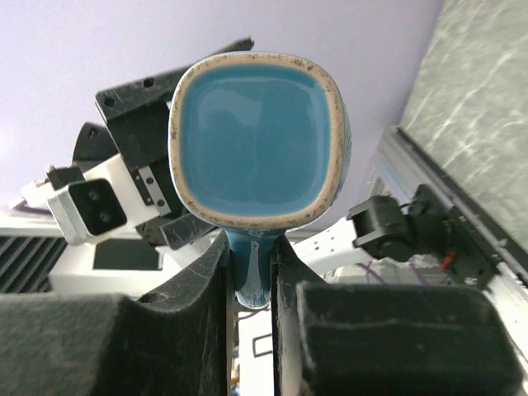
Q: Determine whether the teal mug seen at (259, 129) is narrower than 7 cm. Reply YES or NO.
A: YES.
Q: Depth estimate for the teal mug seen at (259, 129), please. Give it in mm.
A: About 93 mm.
